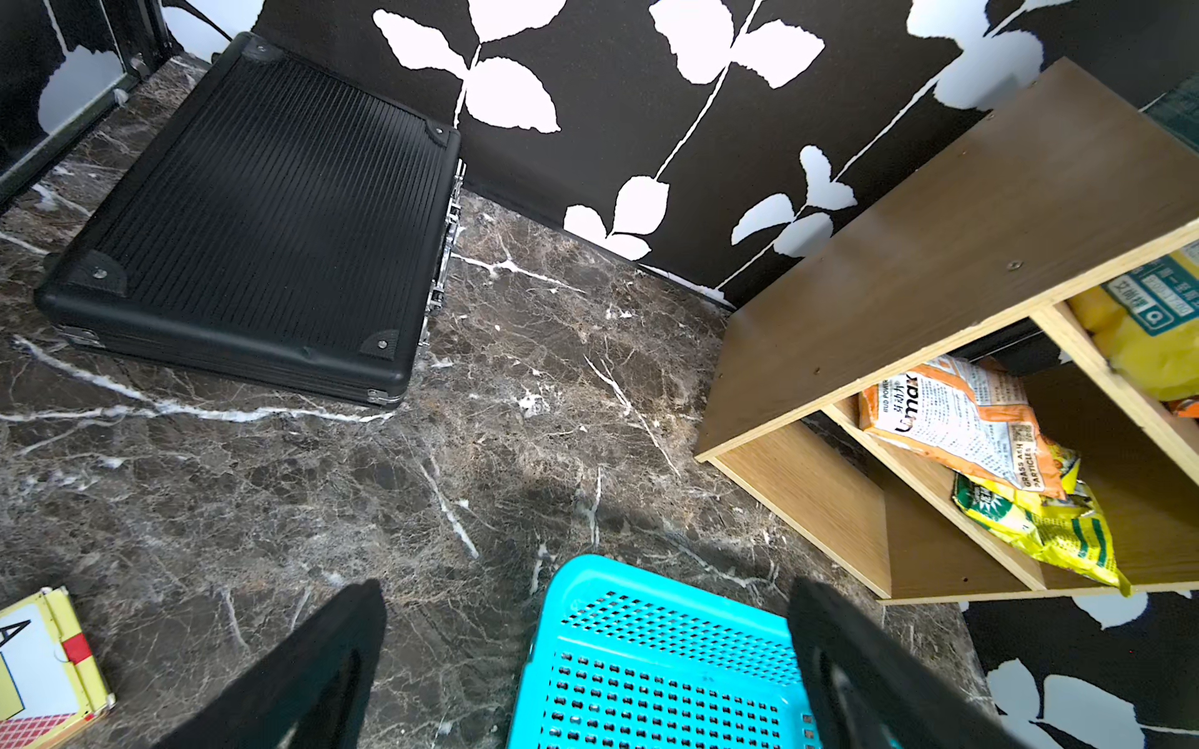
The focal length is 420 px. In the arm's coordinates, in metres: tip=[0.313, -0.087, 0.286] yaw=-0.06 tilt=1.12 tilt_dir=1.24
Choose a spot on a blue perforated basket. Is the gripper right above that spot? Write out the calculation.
Blue perforated basket: pixel (659, 666)
Going straight down, the gripper lands at: (403, 640)
Offset right in the picture ≈ 0.208 m
Offset up in the picture ≈ -0.018 m
Picture right, in the arm's axes = (cos(yaw), sin(yaw)) = (cos(-0.06), sin(-0.06)) = (0.998, -0.060)
Picture up, in the arm's axes = (-sin(yaw), cos(yaw)) = (0.060, 0.998)
Move = offset right × picture right + offset up × picture up = 0.208 × (0.998, -0.060) + (-0.018) × (0.060, 0.998) = (0.207, -0.030) m
Target = tip + move = (0.313, -0.087) + (0.207, -0.030) = (0.520, -0.117) m
Distance to move = √(0.207² + (-0.030)²) = 0.209 m
Lined up (within 0.02 m)? 0.209 ≥ 0.02, so no
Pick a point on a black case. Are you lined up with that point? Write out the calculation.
Black case: pixel (256, 261)
Going straight down, the gripper lands at: (403, 640)
Offset right in the picture ≈ -0.155 m
Offset up in the picture ≈ 0.210 m
Picture right, in the arm's axes = (cos(yaw), sin(yaw)) = (cos(-0.06), sin(-0.06)) = (0.998, -0.060)
Picture up, in the arm's axes = (-sin(yaw), cos(yaw)) = (0.060, 0.998)
Move = offset right × picture right + offset up × picture up = -0.155 × (0.998, -0.060) + 0.210 × (0.060, 0.998) = (-0.142, 0.219) m
Target = tip + move = (0.313, -0.087) + (-0.142, 0.219) = (0.171, 0.132) m
Distance to move = √((-0.142)² + 0.219²) = 0.261 m
Lined up (within 0.02 m)? 0.261 ≥ 0.02, so no
